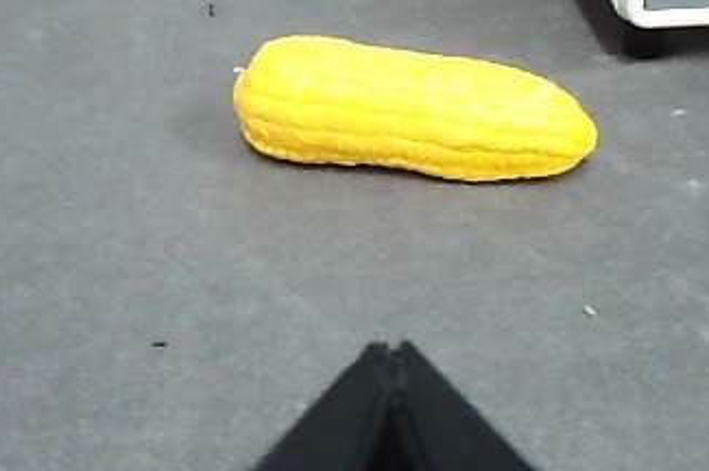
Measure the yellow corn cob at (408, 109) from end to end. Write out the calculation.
Actual size: about 13.3 cm
Endpoints: (234, 90), (594, 131)
Size in pixels = sqrt((594 - 234)^2 + (131 - 90)^2) = 362 px
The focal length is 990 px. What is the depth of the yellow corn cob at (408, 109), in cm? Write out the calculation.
Depth = focal length * actual size / size in pixels = 990 * 13.3 / 362 = 36.4 cm
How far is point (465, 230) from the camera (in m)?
0.343
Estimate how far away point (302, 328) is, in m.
0.304
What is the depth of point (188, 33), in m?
0.481
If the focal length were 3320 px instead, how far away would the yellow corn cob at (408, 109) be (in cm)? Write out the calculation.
Depth = focal length * actual size / size in pixels = 3320 * 13.3 / 362 = 122.0 cm
